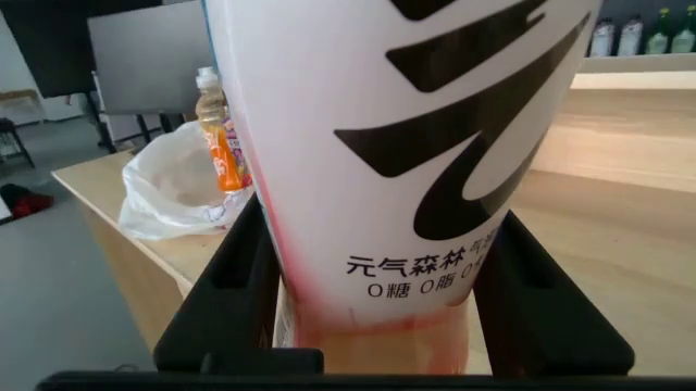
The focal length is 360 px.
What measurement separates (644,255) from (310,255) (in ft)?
1.472

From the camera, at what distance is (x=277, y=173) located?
0.205 feet

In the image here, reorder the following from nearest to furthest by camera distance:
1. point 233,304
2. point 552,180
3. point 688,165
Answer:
point 233,304, point 688,165, point 552,180

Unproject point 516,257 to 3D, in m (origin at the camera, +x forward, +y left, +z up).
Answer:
(0.090, -0.043, -0.016)

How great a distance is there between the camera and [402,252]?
6.9 cm

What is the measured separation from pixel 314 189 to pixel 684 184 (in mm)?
612

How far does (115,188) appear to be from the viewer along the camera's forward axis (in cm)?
85.6

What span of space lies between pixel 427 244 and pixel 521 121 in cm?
2.8

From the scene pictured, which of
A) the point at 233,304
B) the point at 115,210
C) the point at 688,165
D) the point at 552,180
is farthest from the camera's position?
the point at 115,210

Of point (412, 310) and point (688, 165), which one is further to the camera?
point (688, 165)

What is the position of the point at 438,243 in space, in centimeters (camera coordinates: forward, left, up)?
(6.9, -1.8, -1.0)

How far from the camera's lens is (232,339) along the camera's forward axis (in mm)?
68

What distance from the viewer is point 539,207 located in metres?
0.493

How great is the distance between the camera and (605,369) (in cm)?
6.4

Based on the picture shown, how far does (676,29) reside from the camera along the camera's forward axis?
141.4cm

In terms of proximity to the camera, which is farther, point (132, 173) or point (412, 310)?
point (132, 173)

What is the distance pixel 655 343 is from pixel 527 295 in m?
0.314

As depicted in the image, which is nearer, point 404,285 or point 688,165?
point 404,285

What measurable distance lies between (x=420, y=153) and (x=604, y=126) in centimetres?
57.9

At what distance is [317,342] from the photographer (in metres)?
0.095

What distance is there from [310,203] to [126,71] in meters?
1.398

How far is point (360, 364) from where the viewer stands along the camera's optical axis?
0.311 ft

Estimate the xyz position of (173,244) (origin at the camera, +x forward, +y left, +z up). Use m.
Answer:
(0.546, 0.266, -0.077)
